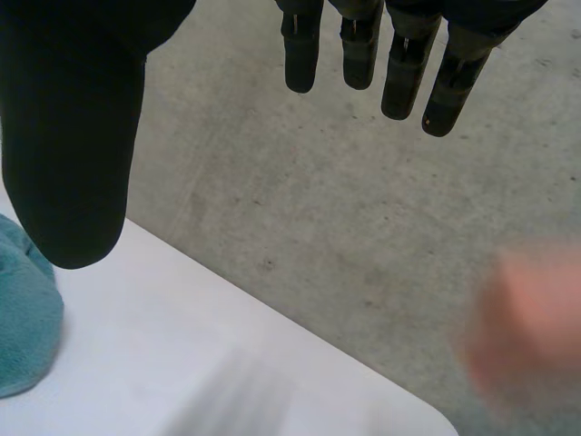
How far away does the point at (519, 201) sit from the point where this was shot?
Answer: I'd estimate 590 mm.
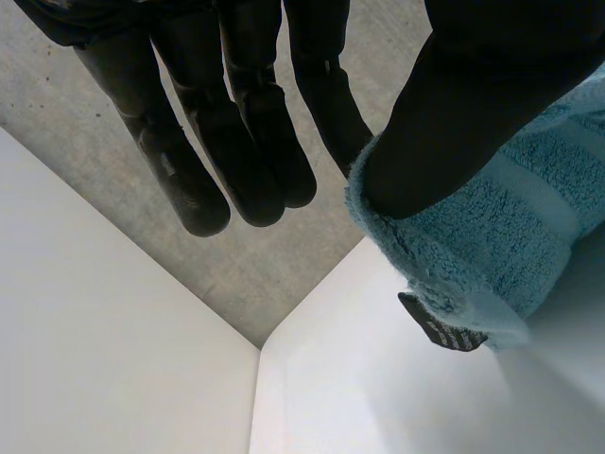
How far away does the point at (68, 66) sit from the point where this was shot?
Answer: I'd estimate 592 mm.
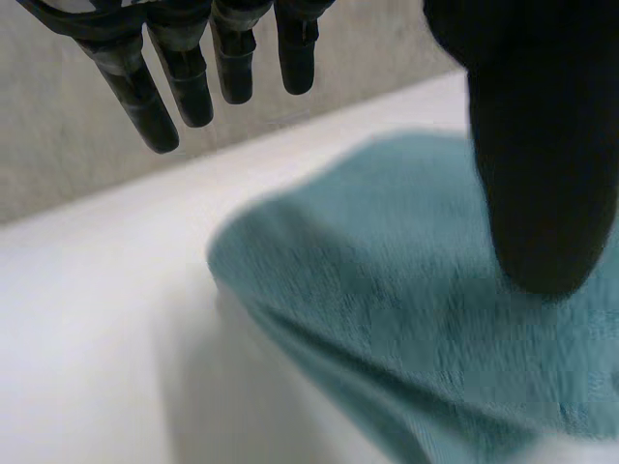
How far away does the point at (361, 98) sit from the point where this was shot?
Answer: I'd estimate 750 mm.
